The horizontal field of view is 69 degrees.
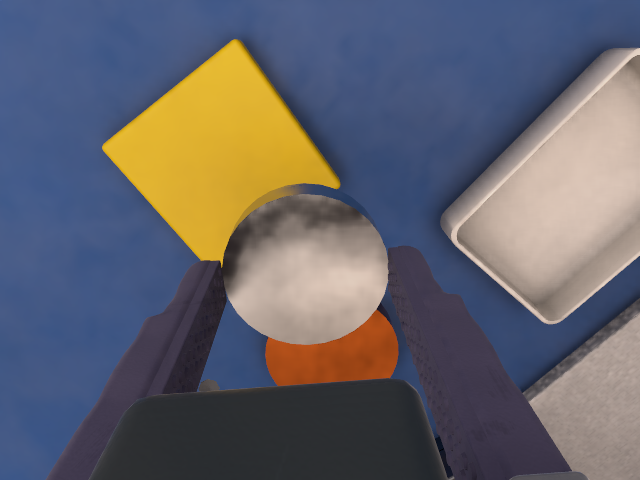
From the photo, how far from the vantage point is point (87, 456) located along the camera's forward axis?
0.083 meters

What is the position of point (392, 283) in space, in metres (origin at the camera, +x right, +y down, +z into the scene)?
(0.025, 0.015, 0.160)

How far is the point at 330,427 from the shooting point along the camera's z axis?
0.141 feet

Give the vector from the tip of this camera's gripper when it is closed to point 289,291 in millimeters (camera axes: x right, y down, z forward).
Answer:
(-6, 6, 2)

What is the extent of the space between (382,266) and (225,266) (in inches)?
2.21

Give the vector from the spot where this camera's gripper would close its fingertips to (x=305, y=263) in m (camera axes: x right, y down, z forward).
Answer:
(0.000, -0.004, -0.002)

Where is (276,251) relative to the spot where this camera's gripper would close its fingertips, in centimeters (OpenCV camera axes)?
(-1.0, -0.8, -0.4)

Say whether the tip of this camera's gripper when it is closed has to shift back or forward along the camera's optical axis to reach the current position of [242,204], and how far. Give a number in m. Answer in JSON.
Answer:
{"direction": "forward", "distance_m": 0.109}

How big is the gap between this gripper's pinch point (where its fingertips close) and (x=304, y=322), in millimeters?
20

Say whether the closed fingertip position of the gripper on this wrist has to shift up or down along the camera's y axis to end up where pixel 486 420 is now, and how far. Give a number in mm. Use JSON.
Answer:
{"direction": "down", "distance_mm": 20}

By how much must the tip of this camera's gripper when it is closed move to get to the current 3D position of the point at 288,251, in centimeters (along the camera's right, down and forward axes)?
(-0.6, -0.8, -0.4)

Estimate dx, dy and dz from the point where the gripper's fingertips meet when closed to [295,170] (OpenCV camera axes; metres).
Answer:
(-0.009, -0.053, 0.103)

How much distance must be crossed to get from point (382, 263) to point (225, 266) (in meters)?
0.056

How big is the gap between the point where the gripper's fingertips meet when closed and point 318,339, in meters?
0.028

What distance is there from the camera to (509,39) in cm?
26.1

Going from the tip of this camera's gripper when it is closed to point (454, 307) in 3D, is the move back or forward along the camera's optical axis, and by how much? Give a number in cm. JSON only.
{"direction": "back", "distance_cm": 4.6}

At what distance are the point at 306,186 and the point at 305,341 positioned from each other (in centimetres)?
5.9

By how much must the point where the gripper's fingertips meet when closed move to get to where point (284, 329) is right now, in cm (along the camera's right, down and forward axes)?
(-0.8, 2.1, 0.8)

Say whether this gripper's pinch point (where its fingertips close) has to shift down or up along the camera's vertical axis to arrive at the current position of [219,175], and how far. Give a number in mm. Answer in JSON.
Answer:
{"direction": "up", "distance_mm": 50}

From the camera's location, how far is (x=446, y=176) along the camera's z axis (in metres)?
0.289
